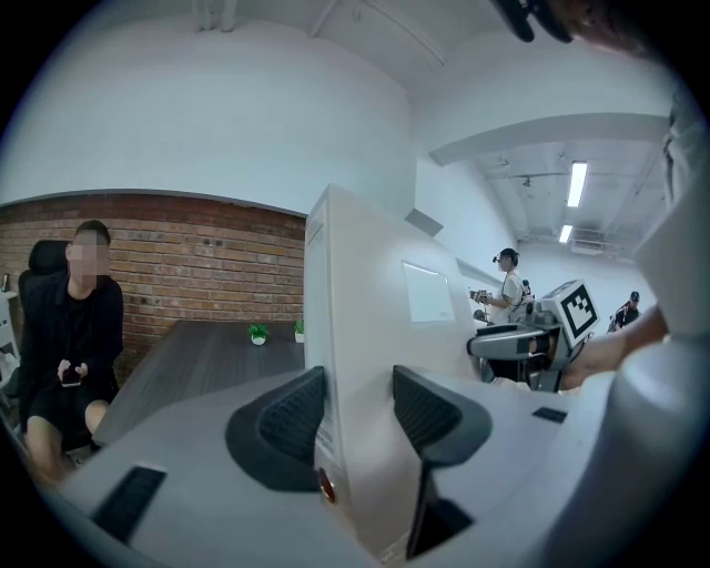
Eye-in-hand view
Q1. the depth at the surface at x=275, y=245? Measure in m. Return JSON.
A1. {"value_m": 0.94}

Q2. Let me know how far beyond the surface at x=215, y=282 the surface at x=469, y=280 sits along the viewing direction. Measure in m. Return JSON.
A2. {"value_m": 1.64}

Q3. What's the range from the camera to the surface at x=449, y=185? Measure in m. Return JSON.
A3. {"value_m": 1.57}

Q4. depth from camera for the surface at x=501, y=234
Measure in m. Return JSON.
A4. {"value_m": 2.84}

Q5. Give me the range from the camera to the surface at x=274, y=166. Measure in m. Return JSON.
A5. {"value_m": 0.73}

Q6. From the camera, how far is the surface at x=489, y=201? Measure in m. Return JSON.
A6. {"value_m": 2.30}

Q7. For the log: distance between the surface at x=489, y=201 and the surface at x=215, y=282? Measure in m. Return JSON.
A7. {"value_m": 3.81}

